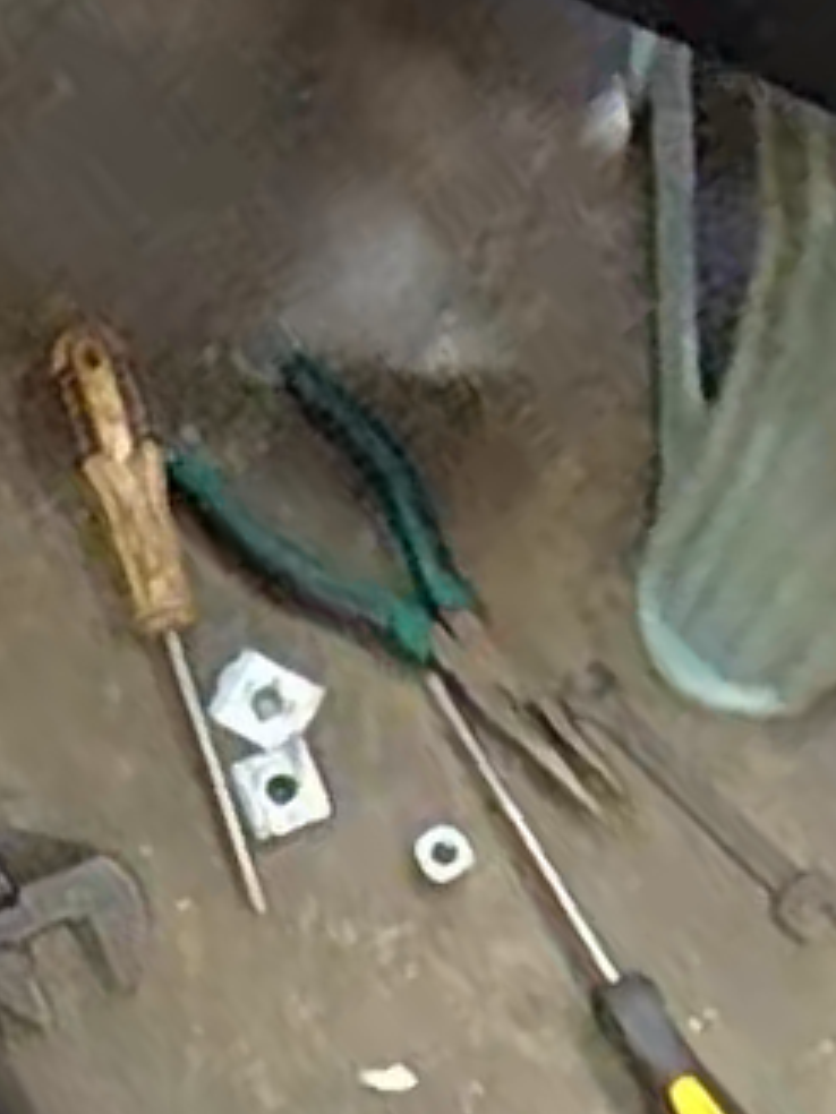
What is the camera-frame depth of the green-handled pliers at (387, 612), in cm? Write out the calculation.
Edges: (168, 450), (618, 802)
Physical size across the line of sight: about 19.7 cm
Apparent size = sqrt((618 - 168)^2 + (802 - 450)^2) = 571 px
Focal length: about 2110 px
Distance from the camera = focal length * physical size / apparent size = 2110 * 19.7 / 571 = 72.8 cm
